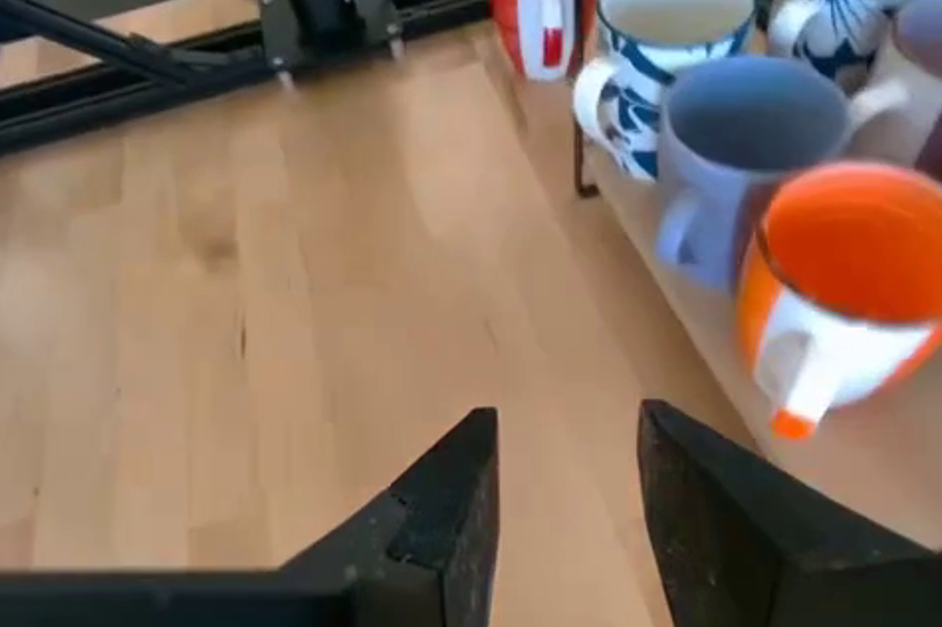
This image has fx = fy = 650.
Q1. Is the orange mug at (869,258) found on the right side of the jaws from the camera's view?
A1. Yes.

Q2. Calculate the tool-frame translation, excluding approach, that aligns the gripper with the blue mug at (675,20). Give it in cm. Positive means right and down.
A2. [+8, -9]

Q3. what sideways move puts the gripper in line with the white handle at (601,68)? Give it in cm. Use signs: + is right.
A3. +4

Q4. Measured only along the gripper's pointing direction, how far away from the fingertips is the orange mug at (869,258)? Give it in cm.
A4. 19

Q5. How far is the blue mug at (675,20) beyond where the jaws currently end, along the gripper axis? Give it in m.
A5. 0.28

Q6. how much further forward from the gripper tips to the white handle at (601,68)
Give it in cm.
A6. 28

